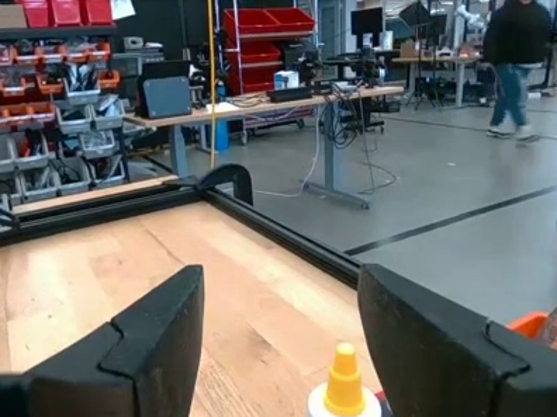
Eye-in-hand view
Still short of the yellow-tipped bottle at (342, 406) after the jaws advance 2.1 in straight ahead?
no
Would a move to the left bring the gripper in line with the yellow-tipped bottle at (342, 406)?
no
